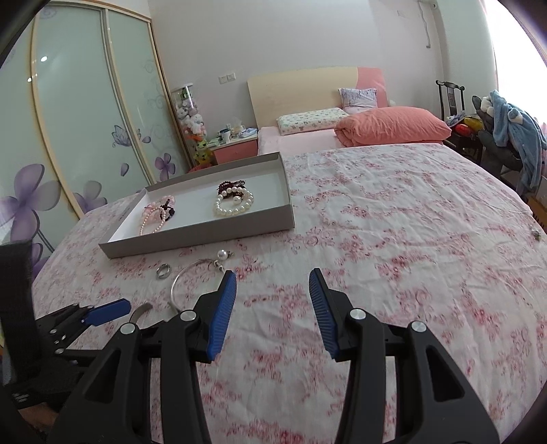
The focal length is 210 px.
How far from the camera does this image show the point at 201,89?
6.177 ft

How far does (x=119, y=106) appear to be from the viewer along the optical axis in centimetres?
112.4

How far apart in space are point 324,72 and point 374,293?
7.595ft

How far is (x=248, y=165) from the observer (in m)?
0.418

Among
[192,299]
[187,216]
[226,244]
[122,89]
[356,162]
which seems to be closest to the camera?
[192,299]

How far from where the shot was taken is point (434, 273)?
15.8cm

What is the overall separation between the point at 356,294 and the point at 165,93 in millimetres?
2544

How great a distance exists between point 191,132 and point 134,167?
83.3 cm

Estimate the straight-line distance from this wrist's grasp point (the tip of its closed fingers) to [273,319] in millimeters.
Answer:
61

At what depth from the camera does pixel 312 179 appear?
358 millimetres

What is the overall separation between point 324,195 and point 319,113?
71.59 inches

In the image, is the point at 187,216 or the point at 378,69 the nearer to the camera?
the point at 187,216

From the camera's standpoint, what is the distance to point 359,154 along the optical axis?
1.359ft

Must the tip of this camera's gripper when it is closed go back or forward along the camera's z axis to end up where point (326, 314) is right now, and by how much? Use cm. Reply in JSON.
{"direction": "back", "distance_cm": 4.6}

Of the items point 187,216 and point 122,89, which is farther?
point 122,89

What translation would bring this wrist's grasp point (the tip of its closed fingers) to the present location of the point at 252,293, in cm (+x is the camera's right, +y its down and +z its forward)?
(-2.1, 3.3, 6.5)

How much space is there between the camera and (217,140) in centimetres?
201.5

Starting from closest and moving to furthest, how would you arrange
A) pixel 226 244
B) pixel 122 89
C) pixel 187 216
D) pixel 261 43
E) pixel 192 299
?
pixel 192 299, pixel 226 244, pixel 187 216, pixel 122 89, pixel 261 43

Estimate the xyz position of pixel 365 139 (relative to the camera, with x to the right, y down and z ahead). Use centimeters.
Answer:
(50.7, -45.0, 101.8)

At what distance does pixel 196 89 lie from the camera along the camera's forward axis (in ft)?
6.147

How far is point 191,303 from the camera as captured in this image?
19.4cm

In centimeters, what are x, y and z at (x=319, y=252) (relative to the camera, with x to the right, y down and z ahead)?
(4.9, 3.3, 22.1)

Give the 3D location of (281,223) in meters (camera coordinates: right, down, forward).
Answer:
(0.010, 0.002, 0.251)

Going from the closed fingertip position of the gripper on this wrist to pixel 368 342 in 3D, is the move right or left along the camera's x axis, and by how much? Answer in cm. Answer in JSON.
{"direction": "right", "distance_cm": 3.2}

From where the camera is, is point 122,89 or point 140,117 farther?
point 140,117

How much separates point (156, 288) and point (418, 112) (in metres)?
1.516

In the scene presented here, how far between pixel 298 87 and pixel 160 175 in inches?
63.62
